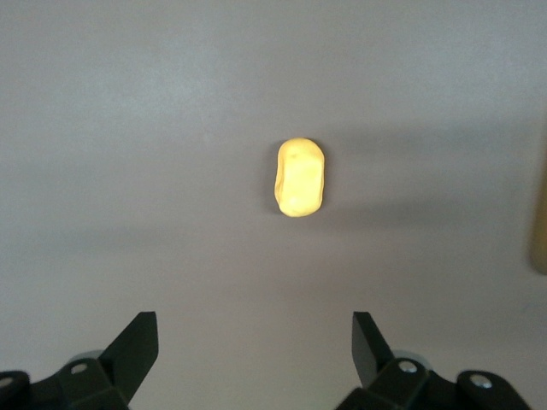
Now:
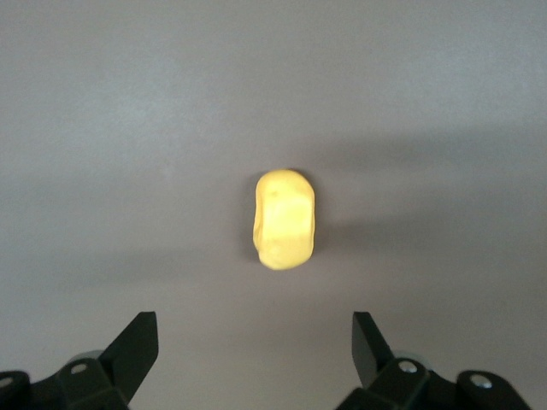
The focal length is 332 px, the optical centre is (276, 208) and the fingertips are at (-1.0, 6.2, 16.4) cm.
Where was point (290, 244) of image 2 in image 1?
[305, 195]
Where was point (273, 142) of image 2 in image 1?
[293, 116]
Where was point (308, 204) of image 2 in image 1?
[320, 165]
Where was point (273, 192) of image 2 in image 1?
[293, 155]
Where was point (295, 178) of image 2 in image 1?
[310, 145]
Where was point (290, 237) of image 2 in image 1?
[304, 190]
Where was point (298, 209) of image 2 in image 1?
[312, 168]
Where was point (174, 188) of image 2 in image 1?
[212, 151]
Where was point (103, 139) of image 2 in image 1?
[157, 111]
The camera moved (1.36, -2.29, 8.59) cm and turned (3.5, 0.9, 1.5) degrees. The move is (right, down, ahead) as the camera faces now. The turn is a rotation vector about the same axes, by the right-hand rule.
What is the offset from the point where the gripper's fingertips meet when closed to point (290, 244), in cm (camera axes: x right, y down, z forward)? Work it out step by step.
Match in image 1: (305, 195)
Lens distortion: small
Without the rotation = (305, 195) rotated by (-3.5, -0.9, -1.5) degrees = (300, 215)
Disparity in y = 215 - 244 = -29 px
Pixels from centre = 215 - 208 = 7 px
Depth = (focal length * move down - pixels from centre * move ahead) / disparity = (332 * (-2.29) - 7 * 8.59) / (-29) = (-760.28 - 60.13) / (-29) = -820.41 / (-29) = 28.3 cm
Right of the camera = (x - centre x) * depth / focal length = (290 - 276) * 28.3 / 332 = 1.2 cm
Down from the camera = (y - centre y) * depth / focal length = (244 - 208) * 28.3 / 332 = 3.1 cm
Offset = (right, down, depth) - fingertips = (1.2, 3.1, 28.3) - (-1.0, 6.2, 16.4) = (2.2, -3.1, 11.9) cm
Between the fingers? no
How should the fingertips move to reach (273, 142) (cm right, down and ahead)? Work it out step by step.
Match in image 1: (293, 116)
Lens distortion: small, but there's too little parallax to triangulate reliably
Depth by eye ≈ 31.5 cm
Right of the camera = (x - centre x) * depth / focal length = (273 - 276) * 31.5 / 332 = -0.3 cm
Down from the camera = (y - centre y) * depth / focal length = (142 - 208) * 31.5 / 332 = -6.3 cm
Offset = (right, down, depth) - fingertips = (-0.3, -6.3, 31.5) - (-1.0, 6.2, 16.4) = (0.7, -12.5, 15.1) cm
Between the fingers? no
